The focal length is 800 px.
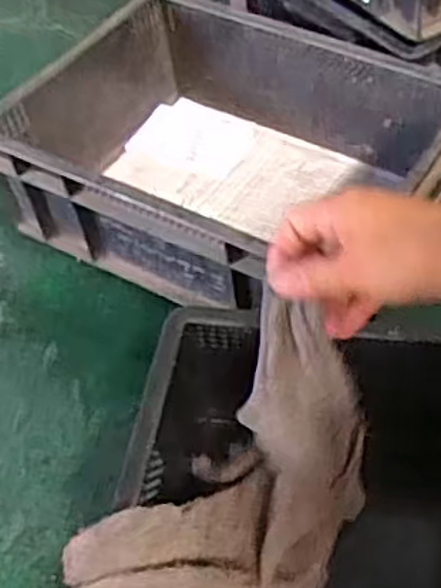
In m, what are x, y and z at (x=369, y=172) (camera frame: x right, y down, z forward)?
(0.141, -0.114, 0.743)

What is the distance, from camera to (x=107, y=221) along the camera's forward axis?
653 millimetres

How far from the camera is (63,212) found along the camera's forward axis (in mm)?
700

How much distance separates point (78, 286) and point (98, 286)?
0.02 meters

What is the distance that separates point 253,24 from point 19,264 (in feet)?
0.97

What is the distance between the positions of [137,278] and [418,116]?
276mm

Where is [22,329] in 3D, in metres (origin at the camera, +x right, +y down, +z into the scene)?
(-0.157, 0.030, 0.679)

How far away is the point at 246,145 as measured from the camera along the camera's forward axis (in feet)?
2.58

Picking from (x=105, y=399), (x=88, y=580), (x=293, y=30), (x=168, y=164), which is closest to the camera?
(x=88, y=580)

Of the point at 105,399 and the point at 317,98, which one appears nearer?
the point at 105,399

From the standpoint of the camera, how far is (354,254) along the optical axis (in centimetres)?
37.2

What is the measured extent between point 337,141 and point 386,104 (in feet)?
0.25

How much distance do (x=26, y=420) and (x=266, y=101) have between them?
1.228 feet

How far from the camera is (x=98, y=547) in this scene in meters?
0.41

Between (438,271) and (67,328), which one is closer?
(438,271)

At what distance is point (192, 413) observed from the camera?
584 mm

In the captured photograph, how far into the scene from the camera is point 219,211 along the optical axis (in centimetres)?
72.3

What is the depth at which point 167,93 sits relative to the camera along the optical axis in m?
0.83

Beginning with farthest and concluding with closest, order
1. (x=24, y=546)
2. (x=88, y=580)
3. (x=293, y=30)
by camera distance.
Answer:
(x=293, y=30), (x=24, y=546), (x=88, y=580)

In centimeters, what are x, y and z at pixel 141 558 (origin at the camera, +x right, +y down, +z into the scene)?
(-3.9, 13.5, 41.5)

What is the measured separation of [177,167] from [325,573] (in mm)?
425

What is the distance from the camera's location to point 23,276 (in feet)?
2.34
